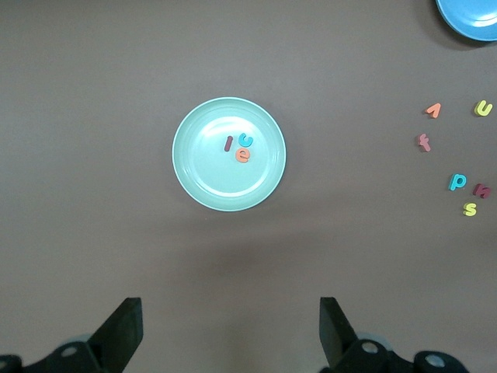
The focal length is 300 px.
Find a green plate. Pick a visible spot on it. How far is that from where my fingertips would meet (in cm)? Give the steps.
Where the fingertips would meet: at (232, 303), depth ≈ 16.4 cm
Green plate: at (227, 183), depth ≈ 54.7 cm
Forward = object depth - fingertip depth = 54.7 - 16.4 = 38.3 cm
Right of the fingertips ≈ -3.3 cm
Down from the fingertips ≈ -7.5 cm
Total distance = √(forward² + right² + down²) = √(38.3² + (-3.3)² + (-7.5)²) = 39.2 cm
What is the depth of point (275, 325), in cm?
59.6
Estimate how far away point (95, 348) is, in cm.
11.2
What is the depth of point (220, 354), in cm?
60.4
